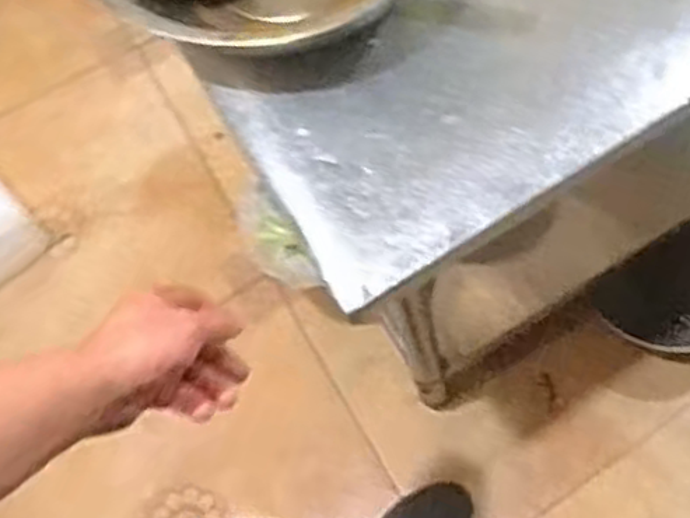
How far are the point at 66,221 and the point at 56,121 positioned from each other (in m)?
0.217

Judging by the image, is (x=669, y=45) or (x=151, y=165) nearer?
(x=669, y=45)

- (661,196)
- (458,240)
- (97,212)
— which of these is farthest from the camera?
(97,212)

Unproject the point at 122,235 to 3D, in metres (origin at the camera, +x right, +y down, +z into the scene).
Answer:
(-0.393, -0.051, 1.761)

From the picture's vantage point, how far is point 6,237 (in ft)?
5.610

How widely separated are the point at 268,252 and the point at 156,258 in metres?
0.445

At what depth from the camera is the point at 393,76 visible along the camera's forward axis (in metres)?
0.841

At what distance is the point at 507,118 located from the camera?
804mm

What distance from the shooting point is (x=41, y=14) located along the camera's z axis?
6.268 ft

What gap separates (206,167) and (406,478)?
701 mm

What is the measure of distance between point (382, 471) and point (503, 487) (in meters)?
0.197

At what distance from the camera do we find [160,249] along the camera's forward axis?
1.745 meters

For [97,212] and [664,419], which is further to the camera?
[97,212]

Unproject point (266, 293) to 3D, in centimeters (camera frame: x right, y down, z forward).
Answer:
(-12.7, 5.5, 167.0)

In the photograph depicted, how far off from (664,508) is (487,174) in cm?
91.1

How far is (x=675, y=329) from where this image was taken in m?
1.464

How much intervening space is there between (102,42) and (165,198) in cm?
38.8

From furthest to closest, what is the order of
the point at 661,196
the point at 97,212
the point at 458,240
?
1. the point at 97,212
2. the point at 661,196
3. the point at 458,240

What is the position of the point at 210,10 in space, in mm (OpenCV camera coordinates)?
(-125, -243, 888)

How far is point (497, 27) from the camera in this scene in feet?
2.785

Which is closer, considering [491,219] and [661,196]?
[491,219]

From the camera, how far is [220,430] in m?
1.570

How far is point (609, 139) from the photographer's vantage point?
769 millimetres
